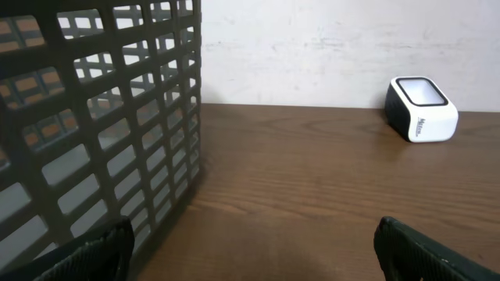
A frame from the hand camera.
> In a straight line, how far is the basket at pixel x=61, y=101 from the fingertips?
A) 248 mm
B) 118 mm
B)
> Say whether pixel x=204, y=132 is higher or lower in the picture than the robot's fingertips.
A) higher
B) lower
A)
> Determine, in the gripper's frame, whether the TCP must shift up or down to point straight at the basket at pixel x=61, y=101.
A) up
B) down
A)
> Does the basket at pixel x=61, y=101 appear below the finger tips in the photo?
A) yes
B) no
B)
